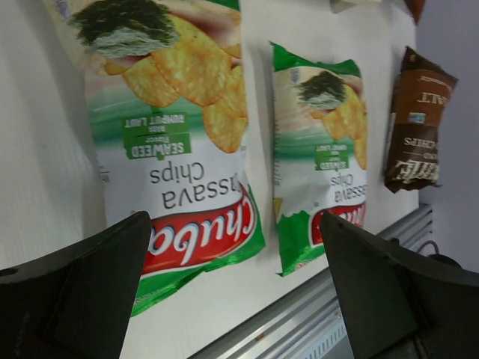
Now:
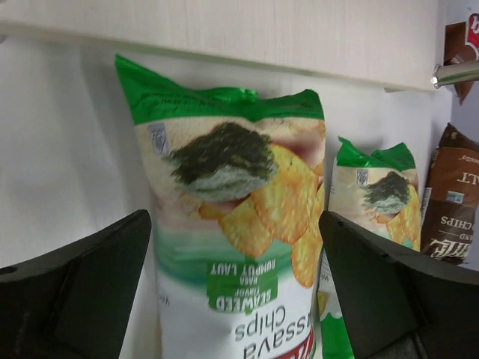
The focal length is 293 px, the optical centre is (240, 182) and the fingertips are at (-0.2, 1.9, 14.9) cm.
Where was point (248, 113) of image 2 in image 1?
out of view
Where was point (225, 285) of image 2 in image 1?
[138, 135]
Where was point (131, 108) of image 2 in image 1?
out of view
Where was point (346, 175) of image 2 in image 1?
[281, 78]
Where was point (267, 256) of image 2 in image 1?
[173, 110]
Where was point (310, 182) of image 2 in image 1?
[221, 59]
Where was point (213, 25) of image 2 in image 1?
out of view
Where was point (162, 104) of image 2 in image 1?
out of view
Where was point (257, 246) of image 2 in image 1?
[160, 98]
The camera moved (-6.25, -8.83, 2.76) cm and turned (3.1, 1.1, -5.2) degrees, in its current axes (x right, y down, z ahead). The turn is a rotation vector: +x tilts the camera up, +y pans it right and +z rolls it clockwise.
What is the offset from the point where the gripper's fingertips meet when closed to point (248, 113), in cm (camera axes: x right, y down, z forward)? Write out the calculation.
In image 1: out of view, so can't triangulate
Depth by eye ≈ 18.8 cm
Right of the camera = (x − centre x) × depth / focal length = (248 − 240) × 18.8 / 293 = 0.5 cm
Down from the camera = (y − centre y) × depth / focal length = (113 − 182) × 18.8 / 293 = -4.4 cm
From the fingertips = (right, down, depth) − fingertips = (0.5, -4.4, 18.8) − (-0.2, 1.9, 14.9) = (0.7, -6.3, 3.9) cm
If I closed now, would that point be between the fingertips? no
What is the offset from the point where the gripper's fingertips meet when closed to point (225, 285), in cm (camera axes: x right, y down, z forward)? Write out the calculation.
In image 1: (138, 135)
Lens distortion: small
With the camera's turn undone = (138, 135) rotated by (-3.1, -1.1, 5.2) degrees = (136, 142)
Parallax in y = 142 − 285 = -143 px
Pixels from centre = 142 − 182 = -40 px
Depth = (focal length × move down − pixels from centre × move ahead) / parallax = (293 × (-8.83) − (-40) × 2.76) / (-143) = (-2587.19 − (-110.4)) / (-143) = -2476.79 / (-143) = 17.3 cm
Right of the camera = (x − centre x) × depth / focal length = (225 − 240) × 17.3 / 293 = -0.9 cm
Down from the camera = (y − centre y) × depth / focal length = (285 − 182) × 17.3 / 293 = 6.1 cm
From the fingertips = (right, down, depth) − fingertips = (-0.9, 6.1, 17.3) − (-0.2, 1.9, 14.9) = (-0.7, 4.2, 2.4) cm
If I closed now, would that point be between the fingertips? no
